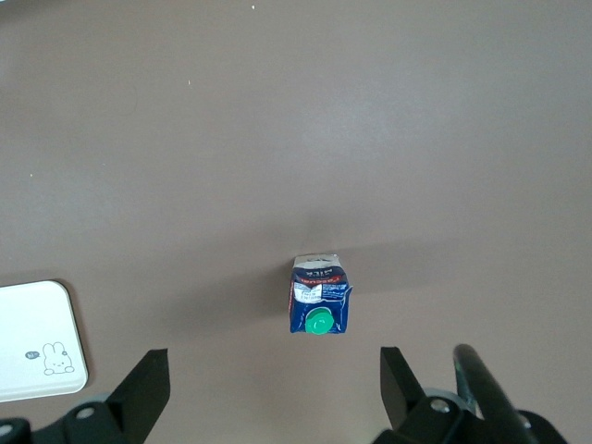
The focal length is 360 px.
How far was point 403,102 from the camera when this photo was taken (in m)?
0.575

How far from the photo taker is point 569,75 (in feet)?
1.824

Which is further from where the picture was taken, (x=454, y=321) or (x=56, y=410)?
(x=56, y=410)

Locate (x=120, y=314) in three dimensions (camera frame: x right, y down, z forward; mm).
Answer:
(-326, 168, 653)

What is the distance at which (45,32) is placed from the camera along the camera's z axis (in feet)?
1.924

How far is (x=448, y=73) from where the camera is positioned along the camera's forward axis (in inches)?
22.24

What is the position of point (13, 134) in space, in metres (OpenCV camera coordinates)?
(-0.493, -0.154, 0.614)

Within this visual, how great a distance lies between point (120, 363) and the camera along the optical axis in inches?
26.30

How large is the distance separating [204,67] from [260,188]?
0.711 ft

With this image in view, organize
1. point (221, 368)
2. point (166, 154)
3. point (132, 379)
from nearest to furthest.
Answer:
point (132, 379) < point (166, 154) < point (221, 368)

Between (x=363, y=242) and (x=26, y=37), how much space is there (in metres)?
0.659

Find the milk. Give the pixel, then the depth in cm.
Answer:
[318, 295], 41.9 cm

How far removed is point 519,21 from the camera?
54.8 cm

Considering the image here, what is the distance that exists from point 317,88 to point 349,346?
44.8 centimetres

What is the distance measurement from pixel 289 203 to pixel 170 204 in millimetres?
206

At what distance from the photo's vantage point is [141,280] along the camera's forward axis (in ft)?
2.106

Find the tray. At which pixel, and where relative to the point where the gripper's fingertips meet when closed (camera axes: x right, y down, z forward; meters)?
[36, 337], offset (-0.477, 0.152, 0.497)

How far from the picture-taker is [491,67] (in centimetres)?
56.0

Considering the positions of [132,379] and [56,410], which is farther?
[56,410]
